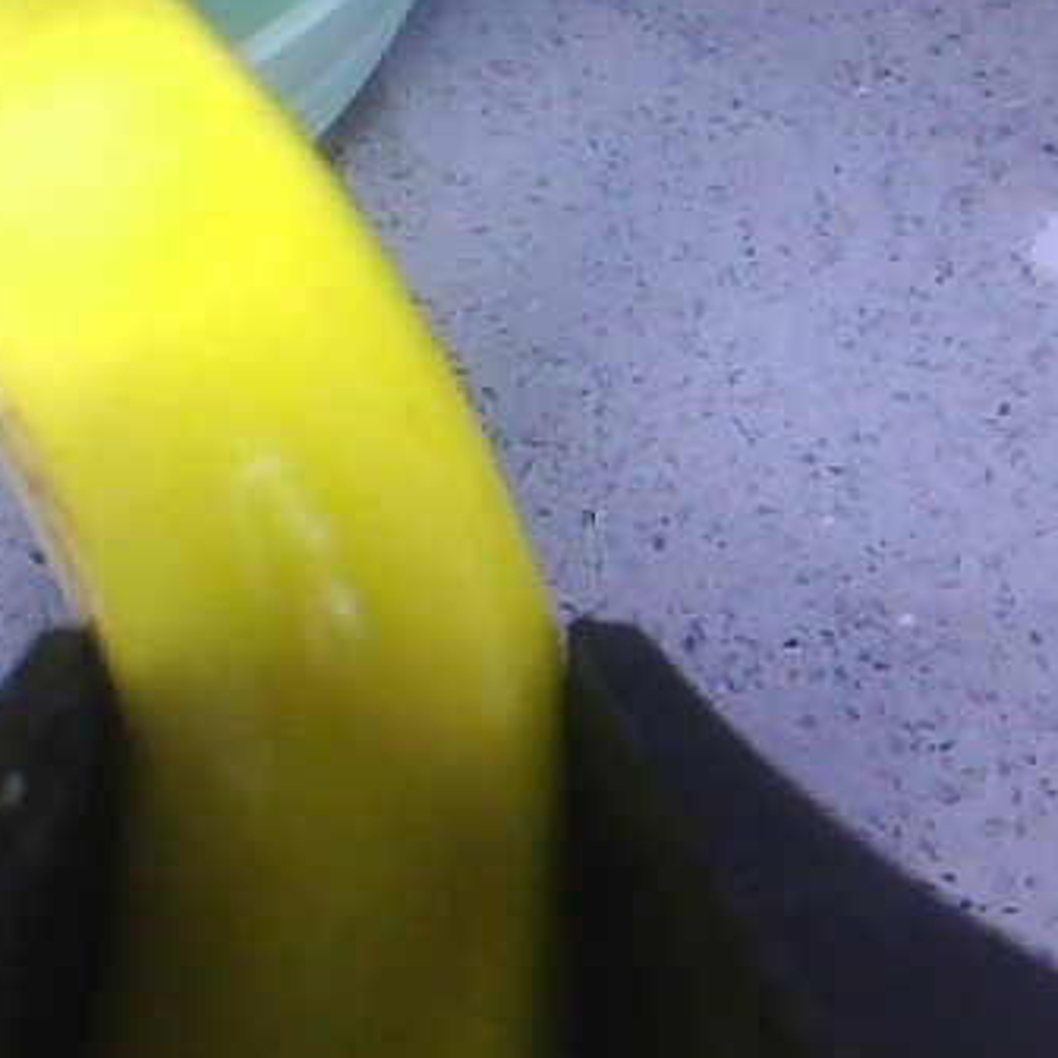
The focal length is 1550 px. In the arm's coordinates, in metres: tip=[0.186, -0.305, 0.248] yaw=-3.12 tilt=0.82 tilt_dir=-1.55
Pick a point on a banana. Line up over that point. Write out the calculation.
Banana: pixel (177, 379)
Spot straight below the gripper: (327, 816)
Offset right in the image: about -0.011 m
Offset up in the image: about 0.020 m
Image right, in the arm's axes = (cos(yaw), sin(yaw)) = (cos(-3.12), sin(-3.12)) = (-1.000, -0.022)
Image up, in the arm's axes = (-sin(yaw), cos(yaw)) = (0.022, -1.000)
Move = offset right * image right + offset up * image up = -0.011 * (-1.000, -0.022) + 0.020 * (0.022, -1.000) = (0.011, -0.020) m
New position = tip + move = (0.186, -0.305) + (0.011, -0.020) = (0.197, -0.325) m
Distance to move = sqrt(0.011^2 + (-0.020)^2) = 0.023 m
Lined up already (within 0.02 m)? 0.023 >= 0.02, so no
